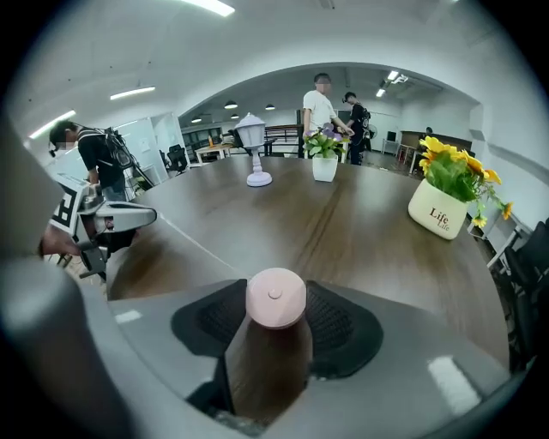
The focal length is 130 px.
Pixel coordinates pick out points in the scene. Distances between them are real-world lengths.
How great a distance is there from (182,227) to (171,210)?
0.409 ft

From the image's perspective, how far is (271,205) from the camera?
0.893 ft

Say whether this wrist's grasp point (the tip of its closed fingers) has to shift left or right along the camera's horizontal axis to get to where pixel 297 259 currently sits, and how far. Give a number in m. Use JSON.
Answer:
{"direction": "right", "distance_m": 0.034}

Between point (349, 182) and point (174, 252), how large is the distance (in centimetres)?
45.6

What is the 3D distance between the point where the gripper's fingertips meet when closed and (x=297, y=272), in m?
0.051

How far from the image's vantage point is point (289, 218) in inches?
9.08

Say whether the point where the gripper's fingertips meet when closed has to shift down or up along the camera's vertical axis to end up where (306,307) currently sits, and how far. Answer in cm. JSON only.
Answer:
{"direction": "down", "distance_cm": 1.9}

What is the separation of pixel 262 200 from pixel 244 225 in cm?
9.1

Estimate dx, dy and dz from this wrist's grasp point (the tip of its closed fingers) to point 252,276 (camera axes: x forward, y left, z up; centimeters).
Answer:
(3.7, 2.1, -1.8)

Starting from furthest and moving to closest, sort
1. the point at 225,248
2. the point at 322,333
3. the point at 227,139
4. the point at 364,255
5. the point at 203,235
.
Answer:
the point at 227,139
the point at 203,235
the point at 225,248
the point at 364,255
the point at 322,333

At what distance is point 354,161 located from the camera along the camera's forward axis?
2.523 meters

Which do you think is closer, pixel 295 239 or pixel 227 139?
pixel 295 239

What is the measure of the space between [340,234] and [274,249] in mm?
104

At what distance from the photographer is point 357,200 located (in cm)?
26.6

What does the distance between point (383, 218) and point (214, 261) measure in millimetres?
304

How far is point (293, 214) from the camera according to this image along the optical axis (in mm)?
239

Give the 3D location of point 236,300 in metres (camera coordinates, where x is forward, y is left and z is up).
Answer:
(0.080, 0.028, -0.059)

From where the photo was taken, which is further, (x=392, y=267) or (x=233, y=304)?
(x=392, y=267)

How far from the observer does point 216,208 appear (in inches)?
11.00

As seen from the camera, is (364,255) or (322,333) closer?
(322,333)

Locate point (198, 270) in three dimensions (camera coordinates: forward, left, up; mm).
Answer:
(151, 105, -72)

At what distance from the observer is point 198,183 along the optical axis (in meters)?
0.461

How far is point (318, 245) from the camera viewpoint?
0.572 ft

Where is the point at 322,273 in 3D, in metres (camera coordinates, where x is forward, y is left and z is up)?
(0.139, -0.054, -0.067)

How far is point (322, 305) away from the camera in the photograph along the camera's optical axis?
0.071m

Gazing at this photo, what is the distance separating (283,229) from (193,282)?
0.494ft

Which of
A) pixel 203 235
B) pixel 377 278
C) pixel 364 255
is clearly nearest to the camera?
pixel 377 278
